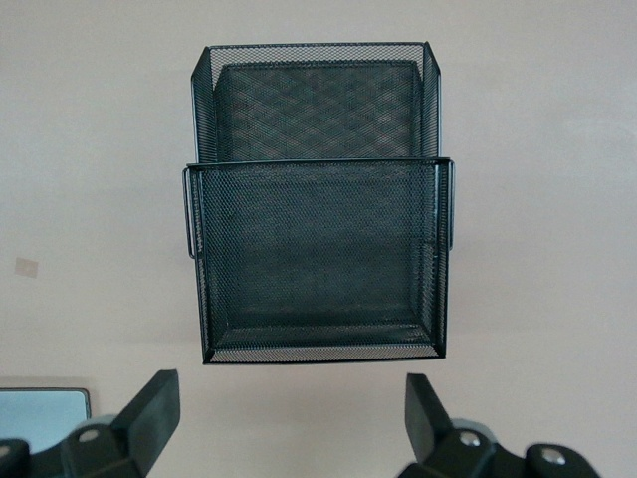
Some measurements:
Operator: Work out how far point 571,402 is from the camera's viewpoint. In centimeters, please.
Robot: 56.2 centimetres
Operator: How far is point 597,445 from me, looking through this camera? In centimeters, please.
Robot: 57.1 centimetres
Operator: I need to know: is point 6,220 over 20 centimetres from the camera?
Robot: Yep
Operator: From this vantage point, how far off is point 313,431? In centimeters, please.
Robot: 56.4 centimetres
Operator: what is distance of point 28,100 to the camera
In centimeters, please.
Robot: 49.4 centimetres
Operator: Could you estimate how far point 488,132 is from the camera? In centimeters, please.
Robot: 50.8 centimetres
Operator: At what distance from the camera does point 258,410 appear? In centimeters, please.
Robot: 55.9 centimetres
